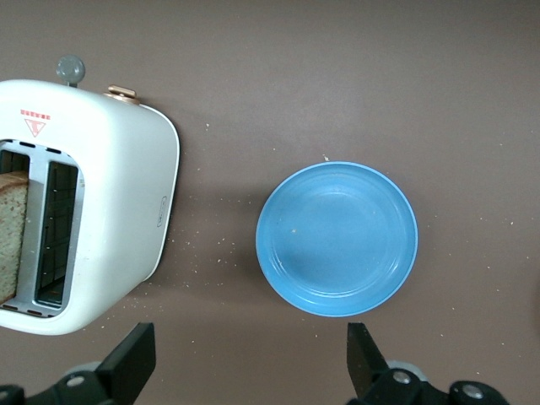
Seen from the camera, the spot at pixel [84, 351] lies at a depth of 47 cm.
The distance from the camera to the spot at pixel [456, 28] is 38 cm.
Between the spot at pixel [153, 342] and the spot at pixel [271, 368], the one closer to the camera is the spot at pixel [153, 342].
